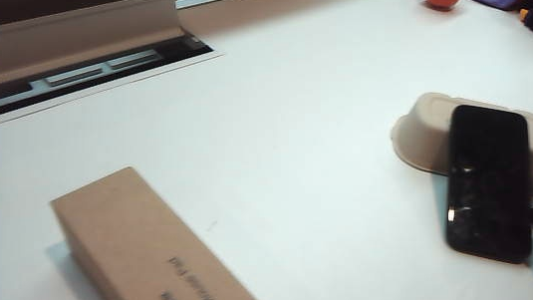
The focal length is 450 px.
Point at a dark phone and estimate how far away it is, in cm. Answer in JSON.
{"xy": [487, 202], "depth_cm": 44.9}
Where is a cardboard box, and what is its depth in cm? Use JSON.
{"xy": [150, 267], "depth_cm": 31.1}
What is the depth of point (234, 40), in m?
0.72
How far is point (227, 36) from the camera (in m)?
0.72
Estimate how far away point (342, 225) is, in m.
0.45
